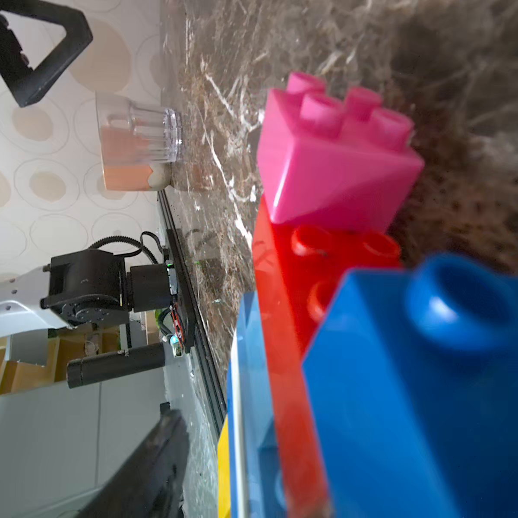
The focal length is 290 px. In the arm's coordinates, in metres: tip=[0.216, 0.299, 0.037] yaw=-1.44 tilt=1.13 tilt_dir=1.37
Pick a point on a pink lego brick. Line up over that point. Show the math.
Pink lego brick: at (340, 168)
Spot straight below the gripper: (345, 398)
Error right in the picture ≈ 0.025 m
Error up in the picture ≈ 0.073 m
Picture right, in the arm's axes = (cos(yaw), sin(yaw)) = (cos(-1.44), sin(-1.44)) = (0.130, -0.991)
Picture up, in the arm's axes = (-sin(yaw), cos(yaw)) = (0.991, 0.130)
Move = error right × picture right + error up × picture up = 0.025 × (0.130, -0.991) + 0.073 × (0.991, 0.130) = (0.076, -0.015) m
Goal = tip + move = (0.216, 0.299) + (0.076, -0.015) = (0.292, 0.284) m
Distance to move = √(0.076² + (-0.015)²) = 0.077 m
Lined up before moving (within 0.02 m)? 0.077 ≥ 0.02, so no
